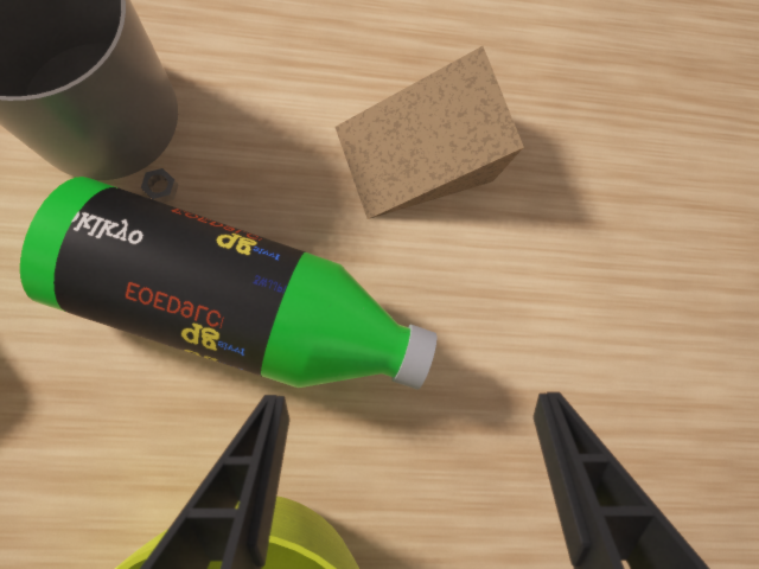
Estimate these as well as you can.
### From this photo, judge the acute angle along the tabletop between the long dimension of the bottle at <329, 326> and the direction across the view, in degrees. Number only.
18

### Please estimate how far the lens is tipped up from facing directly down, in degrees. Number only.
12

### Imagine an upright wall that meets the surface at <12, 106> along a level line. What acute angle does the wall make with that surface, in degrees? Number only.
1

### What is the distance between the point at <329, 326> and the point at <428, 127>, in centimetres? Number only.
13.3

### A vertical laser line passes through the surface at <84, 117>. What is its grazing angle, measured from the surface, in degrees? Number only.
0

